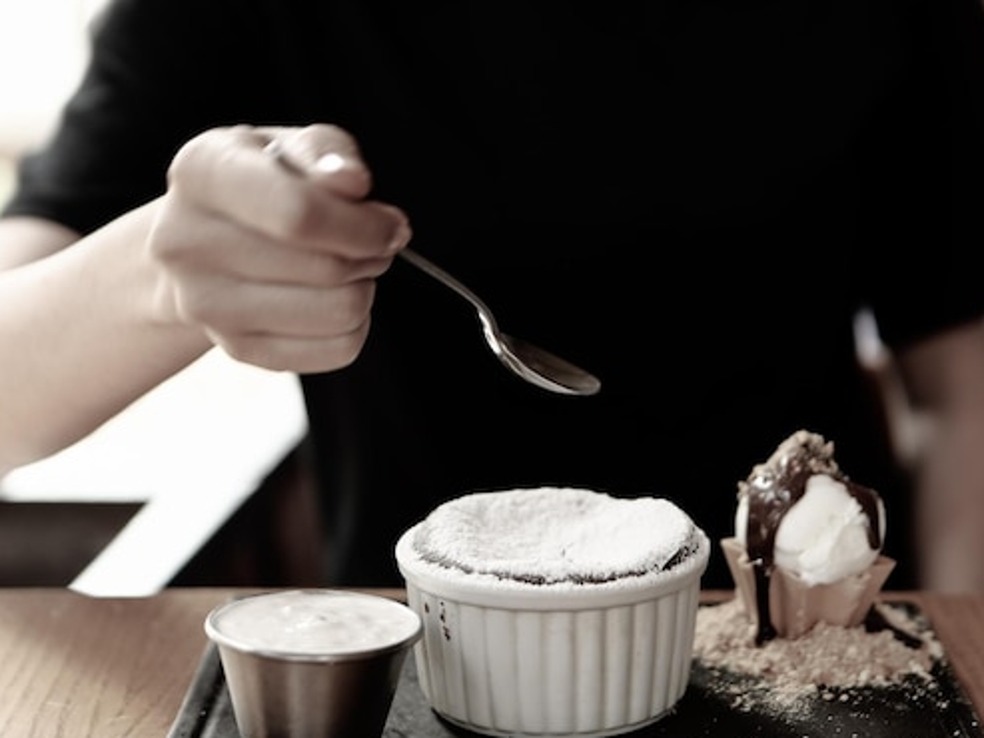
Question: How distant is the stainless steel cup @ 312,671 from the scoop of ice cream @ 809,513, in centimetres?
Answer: About 18.2 cm.

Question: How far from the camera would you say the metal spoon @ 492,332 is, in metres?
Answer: About 0.743 m.

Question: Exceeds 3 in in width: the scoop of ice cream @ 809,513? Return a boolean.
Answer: False

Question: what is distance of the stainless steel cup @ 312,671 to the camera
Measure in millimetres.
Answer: About 647 mm.

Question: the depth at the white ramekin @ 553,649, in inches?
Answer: About 26.8 in.

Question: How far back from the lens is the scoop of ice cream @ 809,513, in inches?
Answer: About 29.1 in.

